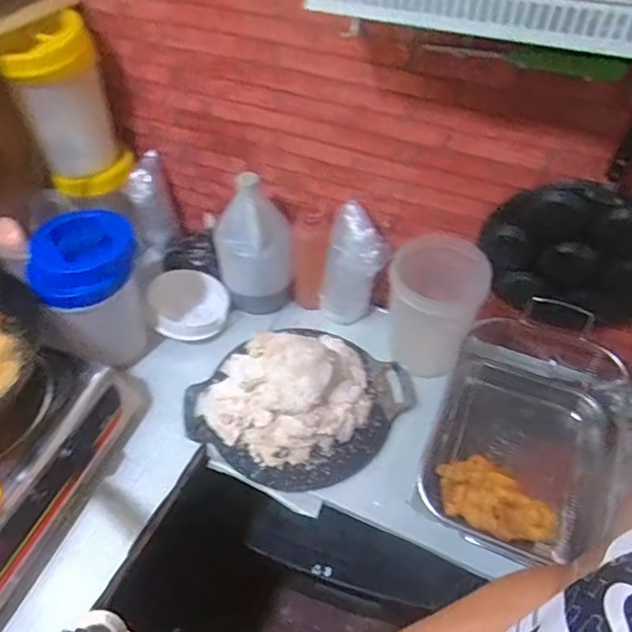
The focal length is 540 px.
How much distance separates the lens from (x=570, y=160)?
725 millimetres

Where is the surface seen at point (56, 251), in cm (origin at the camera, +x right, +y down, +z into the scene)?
(-40.8, -10.1, 84.3)

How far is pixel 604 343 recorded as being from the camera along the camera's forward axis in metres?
0.915

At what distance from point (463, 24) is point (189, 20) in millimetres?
514

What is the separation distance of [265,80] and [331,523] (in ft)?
2.828

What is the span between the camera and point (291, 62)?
837 millimetres

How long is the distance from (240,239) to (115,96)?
0.361m

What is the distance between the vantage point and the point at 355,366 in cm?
98.1

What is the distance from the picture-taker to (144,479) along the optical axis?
0.883m

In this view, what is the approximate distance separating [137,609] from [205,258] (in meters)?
0.846

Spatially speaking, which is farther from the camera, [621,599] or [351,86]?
[351,86]

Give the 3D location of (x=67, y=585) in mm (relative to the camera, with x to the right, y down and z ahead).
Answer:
(-359, 390, 775)

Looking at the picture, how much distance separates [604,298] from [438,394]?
31.7 cm

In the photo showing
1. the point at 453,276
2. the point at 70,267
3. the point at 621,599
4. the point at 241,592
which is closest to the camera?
the point at 621,599

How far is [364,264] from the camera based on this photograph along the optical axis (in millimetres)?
937

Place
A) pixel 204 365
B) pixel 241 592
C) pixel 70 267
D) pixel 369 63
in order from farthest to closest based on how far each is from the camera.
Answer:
pixel 241 592 > pixel 204 365 > pixel 70 267 > pixel 369 63

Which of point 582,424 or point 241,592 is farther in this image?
point 241,592

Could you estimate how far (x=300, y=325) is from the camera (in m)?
1.091

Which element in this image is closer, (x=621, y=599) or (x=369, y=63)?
(x=621, y=599)

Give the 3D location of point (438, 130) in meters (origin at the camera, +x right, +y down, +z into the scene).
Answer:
(0.181, -0.275, 0.794)

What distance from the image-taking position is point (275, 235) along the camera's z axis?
1.011m

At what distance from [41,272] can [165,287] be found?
11.79 inches

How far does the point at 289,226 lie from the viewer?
3.404 feet
